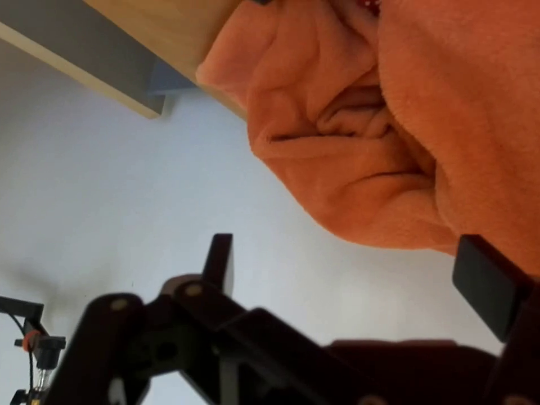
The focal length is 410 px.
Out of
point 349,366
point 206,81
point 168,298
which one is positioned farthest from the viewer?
point 206,81

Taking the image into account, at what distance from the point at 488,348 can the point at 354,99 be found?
1.092 feet

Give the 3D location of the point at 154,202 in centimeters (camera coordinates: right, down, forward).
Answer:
(-19.0, -0.1, 67.7)

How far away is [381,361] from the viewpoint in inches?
3.53

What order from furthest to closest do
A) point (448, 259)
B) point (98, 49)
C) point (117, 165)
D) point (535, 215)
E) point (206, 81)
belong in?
1. point (117, 165)
2. point (98, 49)
3. point (448, 259)
4. point (206, 81)
5. point (535, 215)

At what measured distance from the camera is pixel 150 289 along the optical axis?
650mm

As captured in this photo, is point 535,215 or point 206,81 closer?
point 535,215

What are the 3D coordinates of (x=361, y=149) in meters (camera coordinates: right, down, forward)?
(0.058, -0.034, 0.264)

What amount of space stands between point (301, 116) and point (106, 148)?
0.556m

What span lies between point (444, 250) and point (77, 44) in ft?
1.654

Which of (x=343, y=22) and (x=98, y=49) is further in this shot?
(x=98, y=49)

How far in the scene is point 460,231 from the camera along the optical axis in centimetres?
19.8

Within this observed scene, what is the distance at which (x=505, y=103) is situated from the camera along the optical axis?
17.1cm

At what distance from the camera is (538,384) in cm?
7.3

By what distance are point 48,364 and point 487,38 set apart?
574mm

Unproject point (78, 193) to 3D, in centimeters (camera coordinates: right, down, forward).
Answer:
(-35.1, -1.7, 75.0)

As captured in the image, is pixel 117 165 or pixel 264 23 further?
pixel 117 165

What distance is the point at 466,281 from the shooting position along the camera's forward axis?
0.153 m

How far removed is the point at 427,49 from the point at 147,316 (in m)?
0.157

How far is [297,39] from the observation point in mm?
242

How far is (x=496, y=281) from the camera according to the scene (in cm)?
13.2

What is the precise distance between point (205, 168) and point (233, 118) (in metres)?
0.089

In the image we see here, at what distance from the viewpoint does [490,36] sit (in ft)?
0.518
